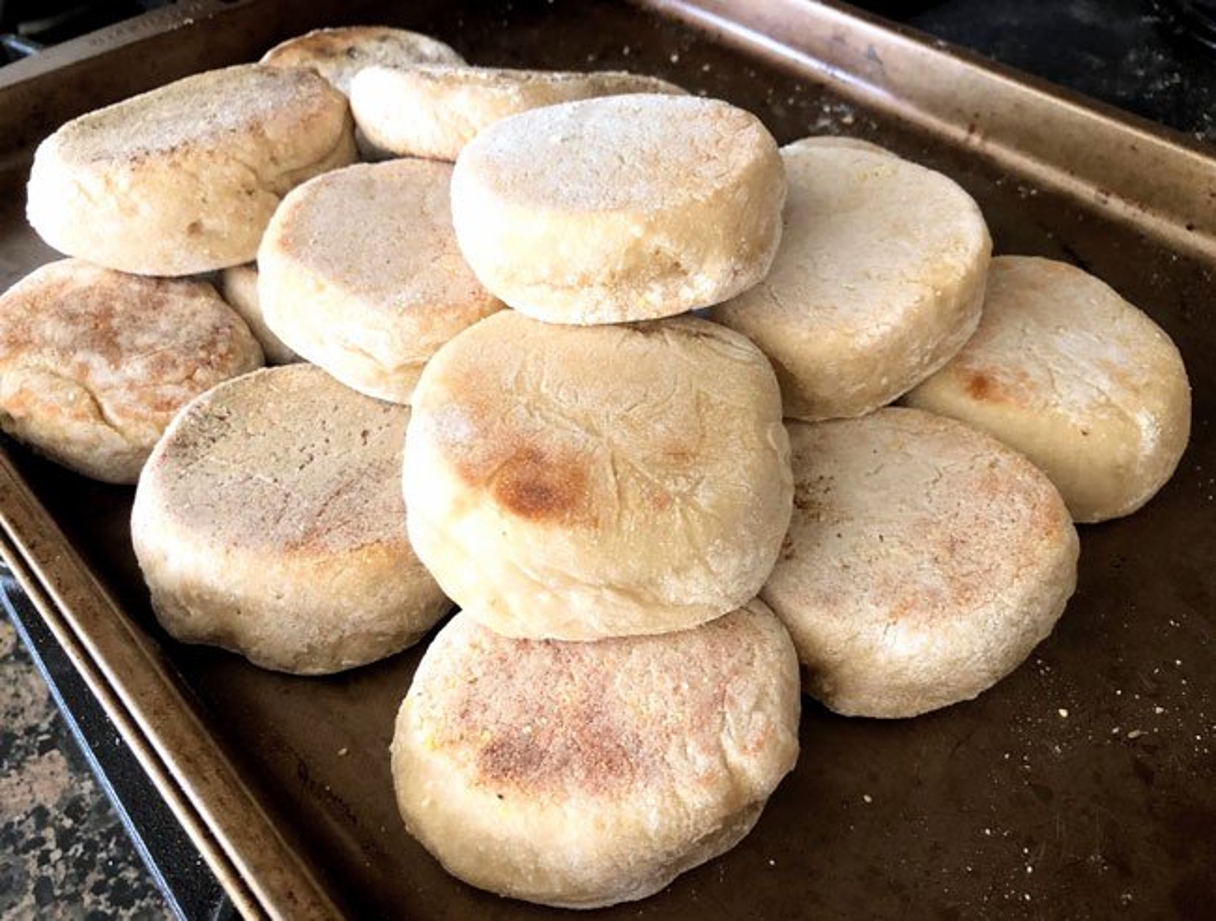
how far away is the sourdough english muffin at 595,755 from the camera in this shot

36.4 cm.

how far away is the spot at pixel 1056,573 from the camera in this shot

39.8 cm.

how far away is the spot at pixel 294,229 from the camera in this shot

43.4 cm.

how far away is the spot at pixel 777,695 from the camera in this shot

37.6 cm.

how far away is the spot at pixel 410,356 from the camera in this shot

41.4 cm.

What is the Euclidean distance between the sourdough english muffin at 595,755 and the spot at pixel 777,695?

4.3 cm.

